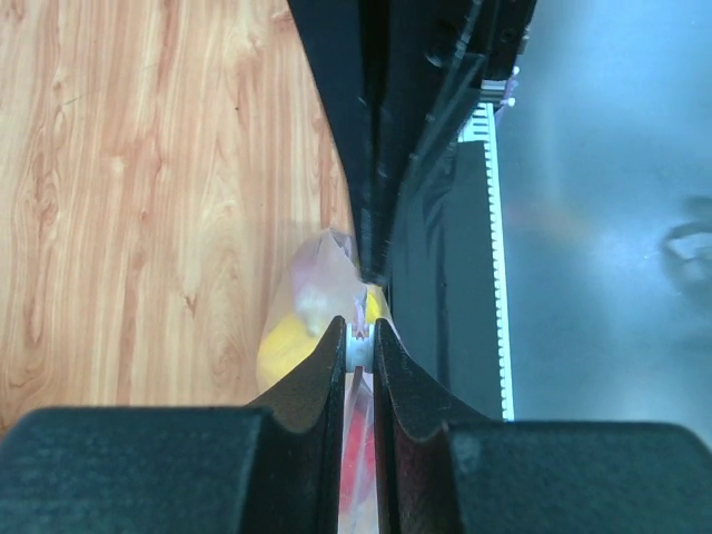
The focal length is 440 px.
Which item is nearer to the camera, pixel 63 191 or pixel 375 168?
pixel 375 168

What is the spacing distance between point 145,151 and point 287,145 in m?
0.16

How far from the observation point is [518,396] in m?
0.47

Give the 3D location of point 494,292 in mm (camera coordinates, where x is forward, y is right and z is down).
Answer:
(483, 146, 24)

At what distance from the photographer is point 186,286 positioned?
46.1 cm

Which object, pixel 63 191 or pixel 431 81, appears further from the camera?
pixel 63 191

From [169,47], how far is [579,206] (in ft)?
1.69

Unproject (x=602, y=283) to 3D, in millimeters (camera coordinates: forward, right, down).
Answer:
(497, 275, 15)

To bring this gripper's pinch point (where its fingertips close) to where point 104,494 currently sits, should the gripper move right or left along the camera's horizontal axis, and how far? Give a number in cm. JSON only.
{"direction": "left", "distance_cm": 1.6}

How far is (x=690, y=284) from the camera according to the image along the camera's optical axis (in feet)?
1.66

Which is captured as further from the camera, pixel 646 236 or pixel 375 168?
pixel 646 236

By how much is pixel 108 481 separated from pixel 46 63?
2.048 ft

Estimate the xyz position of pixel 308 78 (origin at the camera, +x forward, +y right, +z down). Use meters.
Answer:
(0.512, -0.065, -0.227)

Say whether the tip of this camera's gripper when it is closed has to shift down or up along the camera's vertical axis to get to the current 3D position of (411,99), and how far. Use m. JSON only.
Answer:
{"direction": "up", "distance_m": 0.062}

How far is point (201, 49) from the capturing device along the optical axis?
0.51 meters

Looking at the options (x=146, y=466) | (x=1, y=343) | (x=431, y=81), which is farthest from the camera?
(x=1, y=343)

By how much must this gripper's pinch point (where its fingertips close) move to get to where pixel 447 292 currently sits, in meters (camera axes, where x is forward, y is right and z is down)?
(0.330, 0.094, 0.004)

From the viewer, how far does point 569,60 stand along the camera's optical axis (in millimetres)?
540

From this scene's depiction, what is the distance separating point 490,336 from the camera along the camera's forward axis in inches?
18.68

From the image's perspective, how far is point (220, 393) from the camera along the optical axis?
44.6 cm

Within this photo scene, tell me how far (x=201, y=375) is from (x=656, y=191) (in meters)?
0.57

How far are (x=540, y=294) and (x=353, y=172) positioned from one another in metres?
0.42

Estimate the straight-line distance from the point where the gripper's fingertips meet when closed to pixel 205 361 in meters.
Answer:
0.35

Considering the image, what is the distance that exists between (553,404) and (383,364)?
1.425ft

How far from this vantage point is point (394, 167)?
0.12 metres

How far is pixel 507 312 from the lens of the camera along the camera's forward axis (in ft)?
1.58

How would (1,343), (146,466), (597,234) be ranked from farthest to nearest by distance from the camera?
1. (597,234)
2. (1,343)
3. (146,466)
